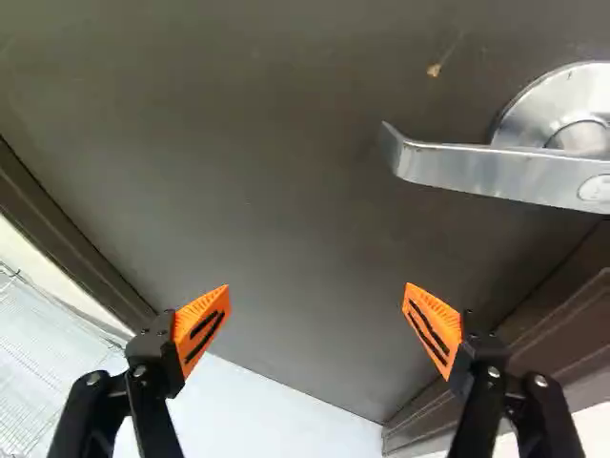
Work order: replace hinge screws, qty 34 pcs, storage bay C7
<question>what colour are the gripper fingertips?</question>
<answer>orange with black marks</answer>
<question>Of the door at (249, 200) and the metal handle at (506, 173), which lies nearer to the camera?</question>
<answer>the metal handle</answer>
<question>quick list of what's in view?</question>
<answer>door, lever handle, door frame, two gripper fingers</answer>
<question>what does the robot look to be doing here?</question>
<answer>probably reaching to open a door</answer>
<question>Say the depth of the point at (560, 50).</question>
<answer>12.2 centimetres</answer>
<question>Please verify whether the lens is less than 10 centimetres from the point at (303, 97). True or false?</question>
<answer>false</answer>
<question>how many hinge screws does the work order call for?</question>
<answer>The work order calls for 34 pcs.</answer>
